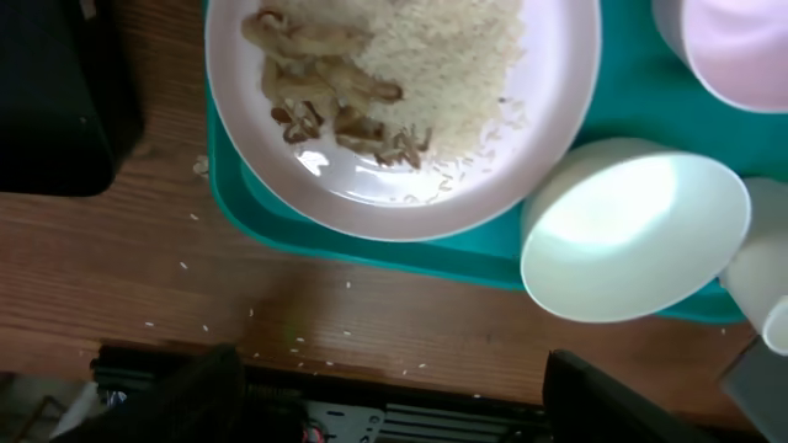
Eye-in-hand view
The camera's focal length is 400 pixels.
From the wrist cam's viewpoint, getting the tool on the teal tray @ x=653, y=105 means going up.
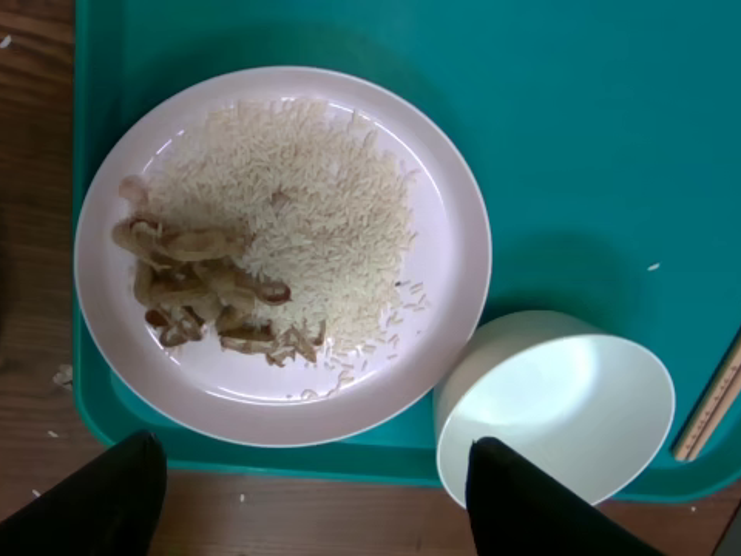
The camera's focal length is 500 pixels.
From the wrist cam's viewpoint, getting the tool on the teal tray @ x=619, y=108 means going up.
